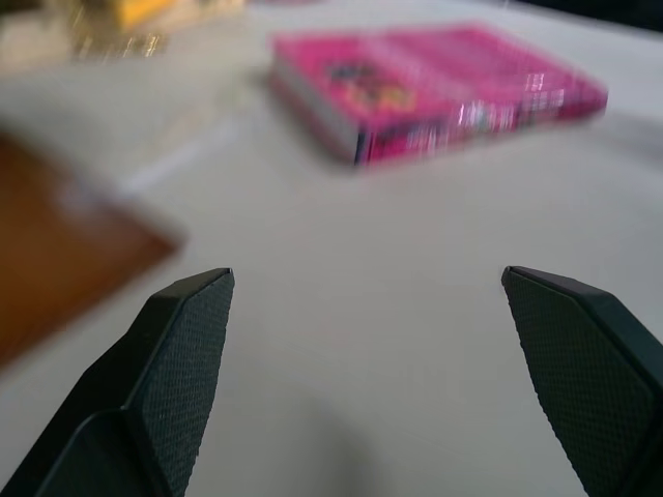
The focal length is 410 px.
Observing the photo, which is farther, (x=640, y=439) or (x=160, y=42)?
(x=160, y=42)

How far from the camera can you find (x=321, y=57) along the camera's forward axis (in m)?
0.291

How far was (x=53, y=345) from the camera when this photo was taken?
0.488 feet

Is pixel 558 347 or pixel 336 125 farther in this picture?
pixel 336 125

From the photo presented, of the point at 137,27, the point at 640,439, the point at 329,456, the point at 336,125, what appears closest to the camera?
the point at 640,439

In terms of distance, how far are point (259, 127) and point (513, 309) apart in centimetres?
22.1

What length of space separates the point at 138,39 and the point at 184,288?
35.8 centimetres

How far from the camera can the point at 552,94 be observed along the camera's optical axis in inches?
11.31

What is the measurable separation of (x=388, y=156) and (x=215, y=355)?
0.617 ft

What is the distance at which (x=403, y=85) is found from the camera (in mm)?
268

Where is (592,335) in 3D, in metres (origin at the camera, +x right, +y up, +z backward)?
(0.044, -0.015, -0.069)

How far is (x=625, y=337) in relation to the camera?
6.4cm

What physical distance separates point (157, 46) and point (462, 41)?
0.895ft

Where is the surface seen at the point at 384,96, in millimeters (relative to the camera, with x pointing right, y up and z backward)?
(33, 96, -254)

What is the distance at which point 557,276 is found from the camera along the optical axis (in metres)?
0.087

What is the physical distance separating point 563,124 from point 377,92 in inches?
5.97

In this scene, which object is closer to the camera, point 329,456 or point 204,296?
point 204,296

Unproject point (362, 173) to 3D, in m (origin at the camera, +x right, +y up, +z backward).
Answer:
(0.018, 0.047, -0.246)

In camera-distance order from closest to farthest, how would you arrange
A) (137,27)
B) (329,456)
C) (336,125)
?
(329,456) < (336,125) < (137,27)

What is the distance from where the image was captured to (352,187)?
23.4cm

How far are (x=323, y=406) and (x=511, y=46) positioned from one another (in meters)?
0.354

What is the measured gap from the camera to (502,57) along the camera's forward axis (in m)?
0.327

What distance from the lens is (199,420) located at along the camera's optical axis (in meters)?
0.079
